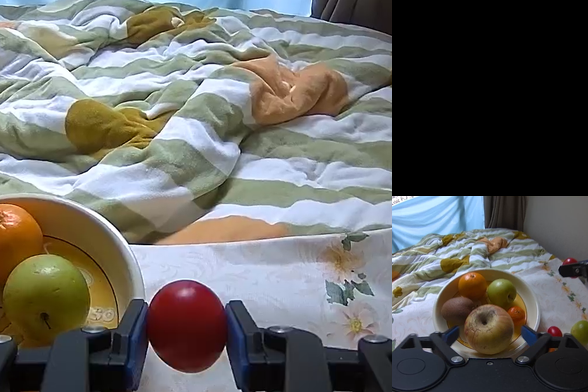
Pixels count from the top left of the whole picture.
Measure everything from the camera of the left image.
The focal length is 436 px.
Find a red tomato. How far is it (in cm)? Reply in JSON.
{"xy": [187, 325], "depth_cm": 12.3}
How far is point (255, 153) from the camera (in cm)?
70.1
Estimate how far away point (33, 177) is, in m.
0.66
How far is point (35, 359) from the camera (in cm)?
9.0
